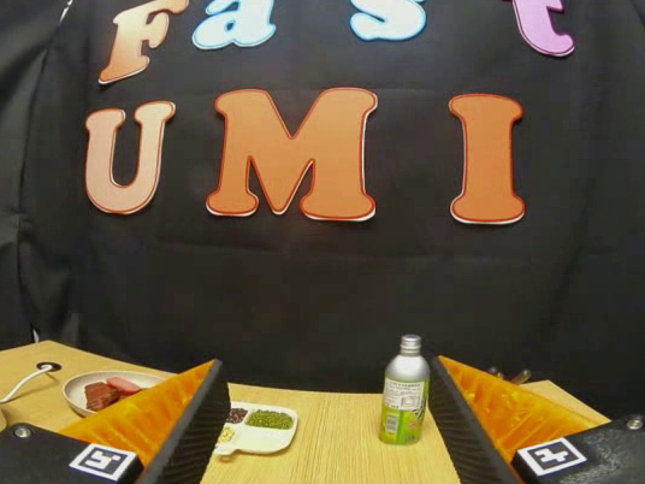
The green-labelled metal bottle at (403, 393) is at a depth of 0.449 m.
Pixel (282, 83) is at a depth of 0.828 m.
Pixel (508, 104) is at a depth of 0.752 m.
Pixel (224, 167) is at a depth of 0.837 m.
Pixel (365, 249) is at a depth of 0.791 m.
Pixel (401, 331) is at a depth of 0.780 m.
